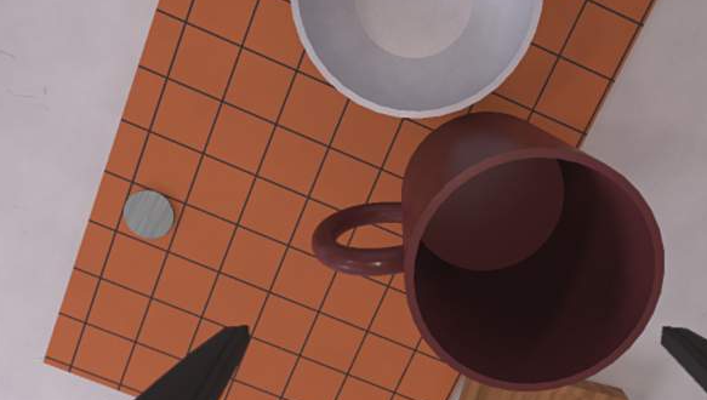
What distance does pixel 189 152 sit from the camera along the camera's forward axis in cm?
30.2

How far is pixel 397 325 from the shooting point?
12.49 inches

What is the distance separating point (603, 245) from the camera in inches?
9.17

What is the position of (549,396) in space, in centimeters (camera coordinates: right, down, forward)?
(10.7, 10.7, 31.8)

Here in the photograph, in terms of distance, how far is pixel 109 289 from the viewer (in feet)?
1.060

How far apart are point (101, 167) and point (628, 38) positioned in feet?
0.871

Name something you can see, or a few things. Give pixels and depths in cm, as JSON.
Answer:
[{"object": "coin", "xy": [149, 213], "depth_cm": 30.9}, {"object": "bowl", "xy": [416, 4], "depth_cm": 27.3}, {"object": "mug", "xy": [513, 253], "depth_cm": 29.9}]

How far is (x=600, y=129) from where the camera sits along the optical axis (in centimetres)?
28.7

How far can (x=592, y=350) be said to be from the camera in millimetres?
202

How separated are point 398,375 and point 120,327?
0.151m

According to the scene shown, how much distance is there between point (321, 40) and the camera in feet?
0.859

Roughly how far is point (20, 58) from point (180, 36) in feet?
0.262

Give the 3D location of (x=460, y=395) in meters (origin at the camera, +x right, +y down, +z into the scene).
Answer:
(0.059, 0.107, 0.324)

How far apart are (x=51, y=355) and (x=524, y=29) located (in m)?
0.295

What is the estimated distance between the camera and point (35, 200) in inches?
12.47
